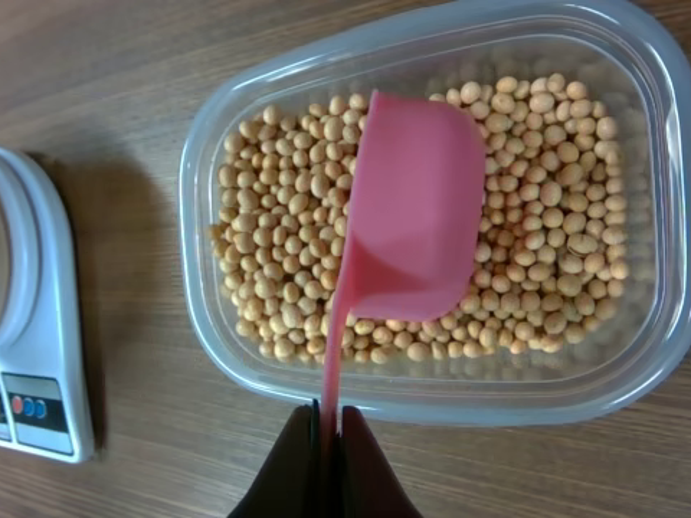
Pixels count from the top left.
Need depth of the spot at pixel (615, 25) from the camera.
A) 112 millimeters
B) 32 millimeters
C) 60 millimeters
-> A
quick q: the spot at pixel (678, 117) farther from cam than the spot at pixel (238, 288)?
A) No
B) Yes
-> A
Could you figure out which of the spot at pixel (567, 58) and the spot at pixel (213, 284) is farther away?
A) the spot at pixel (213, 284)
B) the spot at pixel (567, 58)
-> A
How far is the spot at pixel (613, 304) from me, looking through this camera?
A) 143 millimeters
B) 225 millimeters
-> A
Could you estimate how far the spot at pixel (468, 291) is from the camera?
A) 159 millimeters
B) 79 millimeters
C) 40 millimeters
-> A
